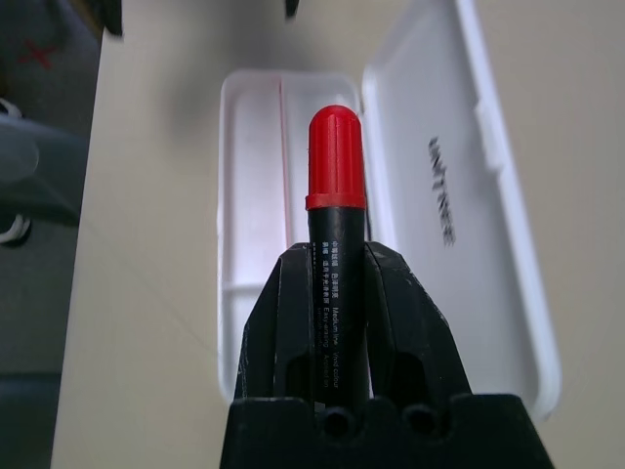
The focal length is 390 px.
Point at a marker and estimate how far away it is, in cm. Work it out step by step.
Pixel: (335, 200)
Edges: (311, 256), (363, 256)
Size in pixels = 363 - 311 = 52 px
Real size ≈ 1.4 cm
Distance = focal length · real size / size in pixels = 390 · 1.4 / 52 = 10.5 cm
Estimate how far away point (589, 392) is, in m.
0.218
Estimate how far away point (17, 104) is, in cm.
96.7
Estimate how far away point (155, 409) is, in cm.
18.9
